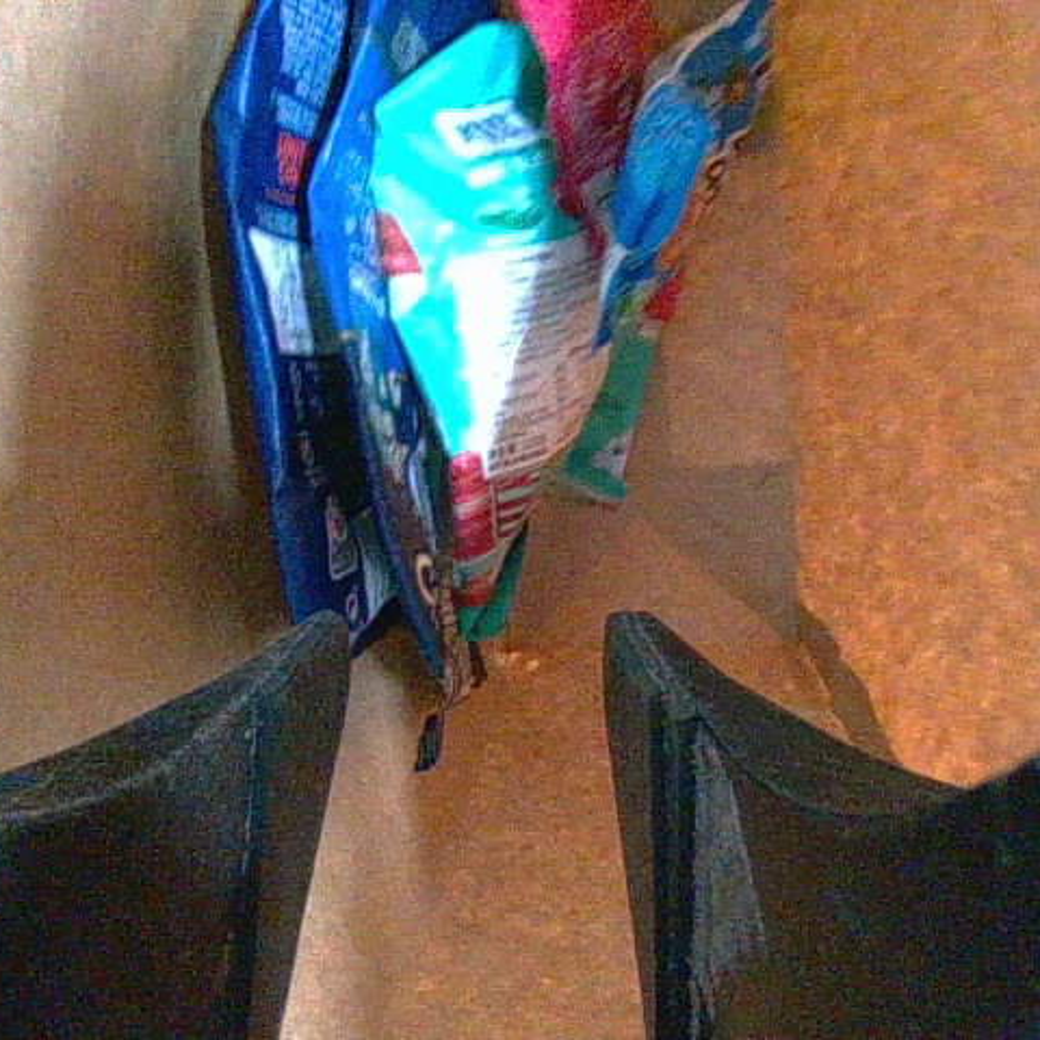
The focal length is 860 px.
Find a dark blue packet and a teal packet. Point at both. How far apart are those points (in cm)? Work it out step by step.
Dark blue packet: pixel (399, 33), depth ≈ 20.9 cm
Teal packet: pixel (490, 269), depth ≈ 21.9 cm
Offset in the image plane ≈ 6.0 cm
Depth offset = 21.9 − 20.9 = 1.0 cm
Total distance = √(offset in the image plane² + depth offset²) = √(6.0² + 1.0²) = 6.1 cm
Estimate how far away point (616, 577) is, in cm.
34.3
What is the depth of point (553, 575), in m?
0.345
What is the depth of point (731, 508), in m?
0.324
